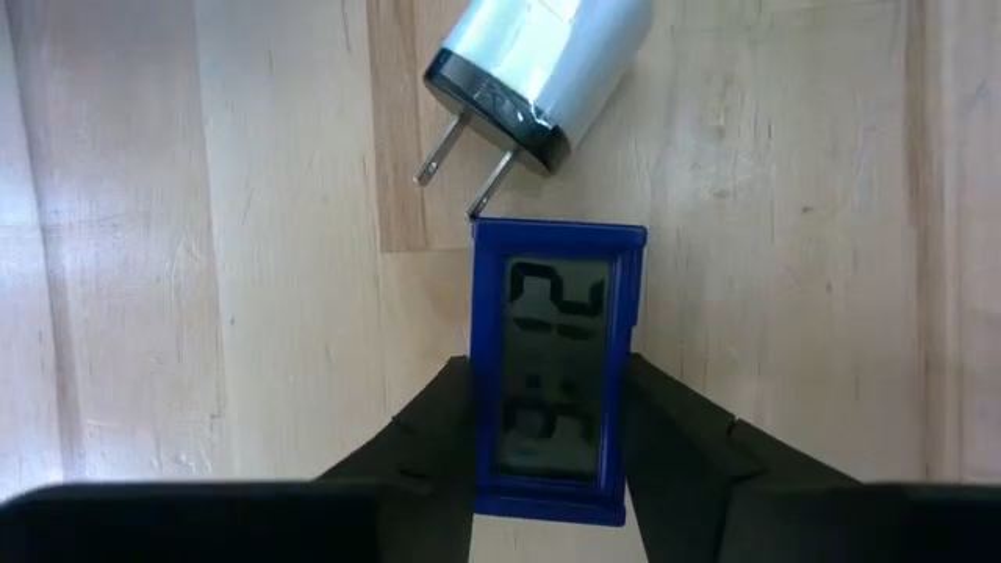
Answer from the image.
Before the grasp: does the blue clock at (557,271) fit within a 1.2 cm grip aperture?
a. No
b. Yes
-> a. No
